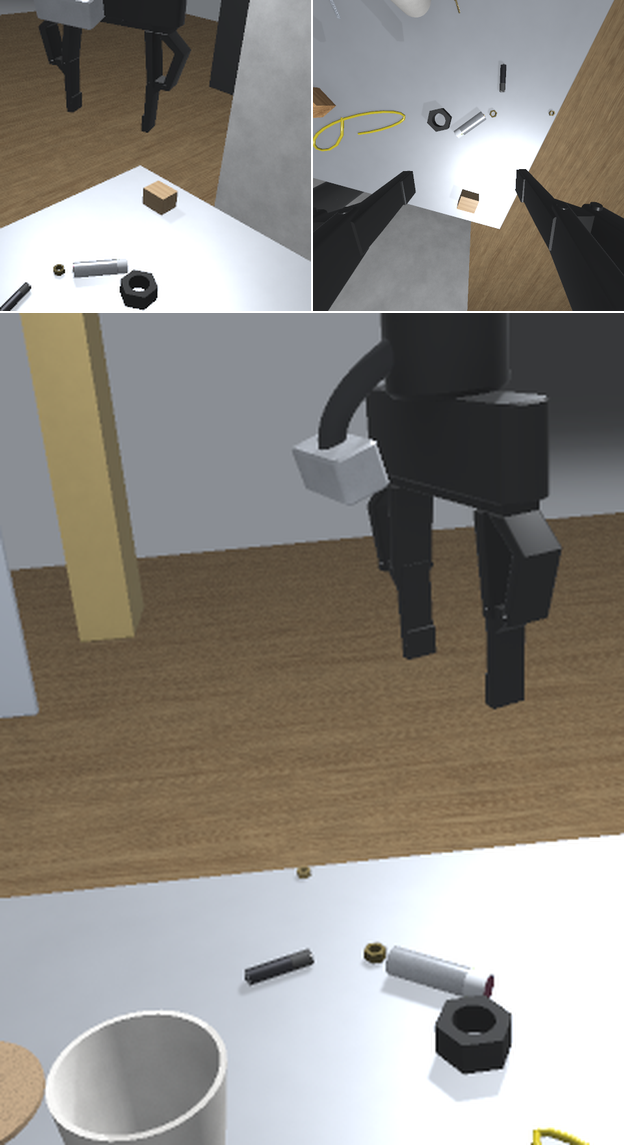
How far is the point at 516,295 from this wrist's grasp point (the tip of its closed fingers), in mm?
2113

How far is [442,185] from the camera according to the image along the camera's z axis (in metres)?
0.346

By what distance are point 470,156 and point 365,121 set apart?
0.702 ft

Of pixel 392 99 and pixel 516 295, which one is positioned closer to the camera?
pixel 392 99

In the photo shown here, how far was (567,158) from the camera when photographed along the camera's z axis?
3.521ft

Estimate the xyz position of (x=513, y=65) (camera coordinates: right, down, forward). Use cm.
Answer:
(8.3, -16.1, 26.5)

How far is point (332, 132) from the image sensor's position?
322mm

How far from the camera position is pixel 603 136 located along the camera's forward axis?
1.008m

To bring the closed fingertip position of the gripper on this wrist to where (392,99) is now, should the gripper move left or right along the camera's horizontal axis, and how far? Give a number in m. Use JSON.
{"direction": "left", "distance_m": 0.138}

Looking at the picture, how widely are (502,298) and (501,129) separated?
2048mm

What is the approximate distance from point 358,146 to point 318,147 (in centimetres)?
7.7

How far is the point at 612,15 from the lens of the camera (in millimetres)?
800

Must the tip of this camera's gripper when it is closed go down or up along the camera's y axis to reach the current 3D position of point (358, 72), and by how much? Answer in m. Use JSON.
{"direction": "up", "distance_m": 0.166}

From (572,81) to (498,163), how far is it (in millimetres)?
211

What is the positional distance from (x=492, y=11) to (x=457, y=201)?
0.368m

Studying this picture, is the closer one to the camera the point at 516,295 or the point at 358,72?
the point at 358,72

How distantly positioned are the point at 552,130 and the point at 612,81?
0.469m

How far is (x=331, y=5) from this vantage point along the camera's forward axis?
25.7 centimetres

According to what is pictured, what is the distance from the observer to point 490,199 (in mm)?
352

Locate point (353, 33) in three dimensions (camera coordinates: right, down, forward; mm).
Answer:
(-187, -201, 267)

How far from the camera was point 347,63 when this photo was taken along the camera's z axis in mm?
281

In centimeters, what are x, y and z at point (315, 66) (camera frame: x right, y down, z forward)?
(-26.1, -15.3, 28.7)

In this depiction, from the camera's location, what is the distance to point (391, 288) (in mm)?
450
